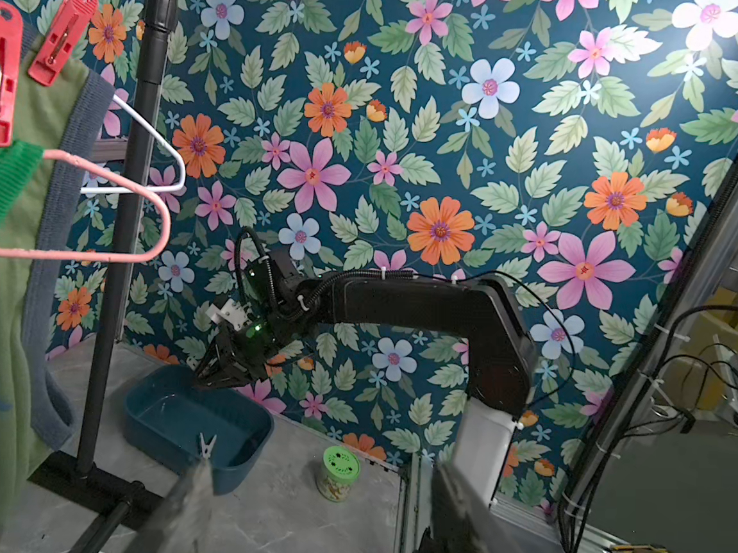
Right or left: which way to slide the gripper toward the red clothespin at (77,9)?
left
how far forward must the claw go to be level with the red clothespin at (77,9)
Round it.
~21 centimeters
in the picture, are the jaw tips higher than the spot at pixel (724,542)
yes
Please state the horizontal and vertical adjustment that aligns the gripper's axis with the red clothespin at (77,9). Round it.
left by 14 centimeters; up by 9 centimeters
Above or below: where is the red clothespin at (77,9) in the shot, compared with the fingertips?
above
